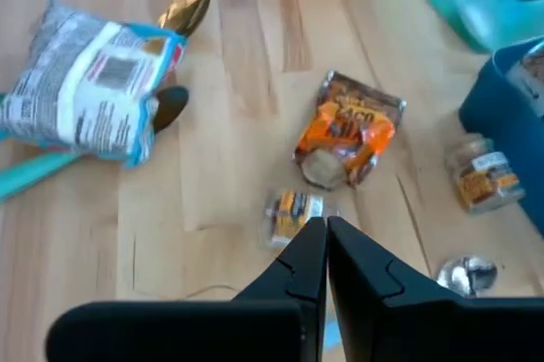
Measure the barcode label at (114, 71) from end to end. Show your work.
True size ≈ 2.1 cm
Endpoints: (102, 67), (132, 77)
Apparent size = sqrt((132 - 102)^2 + (77 - 67)^2) = 32 px
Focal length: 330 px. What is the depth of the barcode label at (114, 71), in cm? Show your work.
Distance = focal length * true size / apparent size = 330 * 2.1 / 32 = 21.7 cm
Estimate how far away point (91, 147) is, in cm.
22.3
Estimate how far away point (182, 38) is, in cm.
28.3
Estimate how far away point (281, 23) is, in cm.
33.8
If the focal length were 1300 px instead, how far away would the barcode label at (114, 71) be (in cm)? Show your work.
Distance = focal length * true size / apparent size = 1300 * 2.1 / 32 = 85.3 cm
